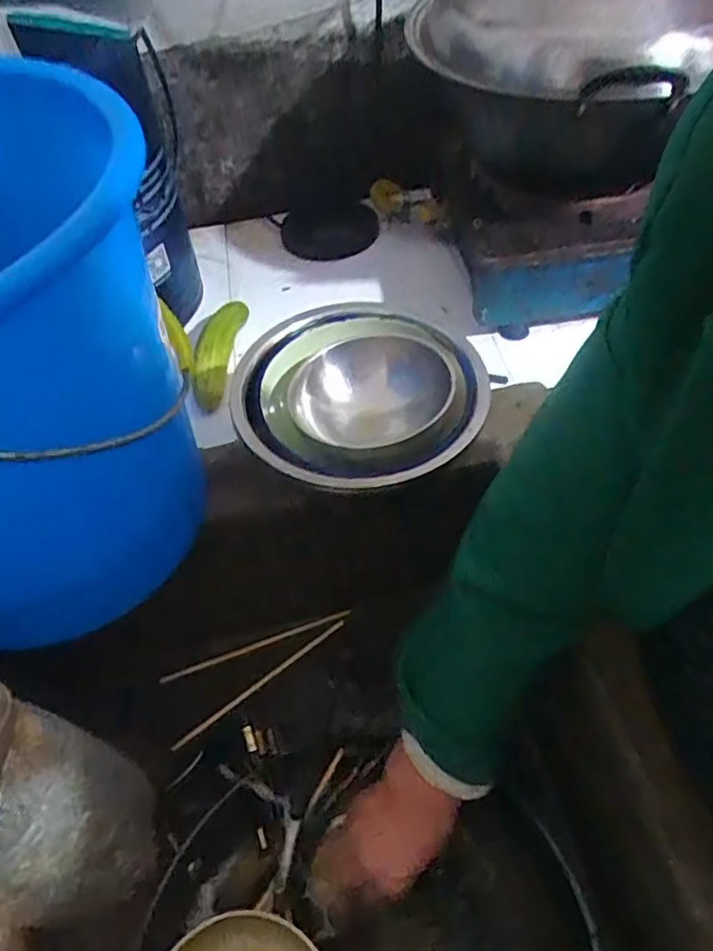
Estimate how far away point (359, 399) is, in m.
0.500
